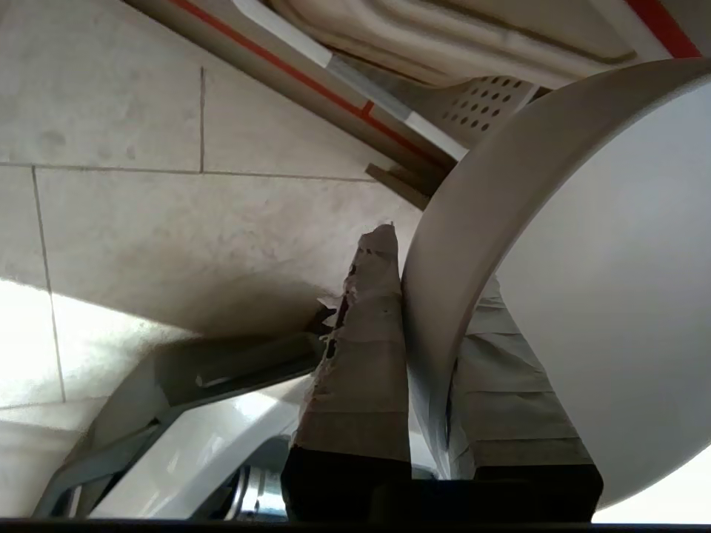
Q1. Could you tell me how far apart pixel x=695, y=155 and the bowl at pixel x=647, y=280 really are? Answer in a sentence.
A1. It comes to 4.0 centimeters.

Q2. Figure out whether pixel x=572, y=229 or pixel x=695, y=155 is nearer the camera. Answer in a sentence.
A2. That would be pixel x=695, y=155.

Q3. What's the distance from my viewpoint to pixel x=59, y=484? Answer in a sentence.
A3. That's 48.7 centimeters.

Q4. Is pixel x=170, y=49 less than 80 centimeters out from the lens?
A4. Yes

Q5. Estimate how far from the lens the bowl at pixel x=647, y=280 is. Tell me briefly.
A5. 13.4 centimeters or so.

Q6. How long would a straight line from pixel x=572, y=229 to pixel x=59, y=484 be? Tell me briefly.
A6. About 55.3 centimeters, straight-line.

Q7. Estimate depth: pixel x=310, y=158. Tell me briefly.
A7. Looks like 66.2 centimeters.

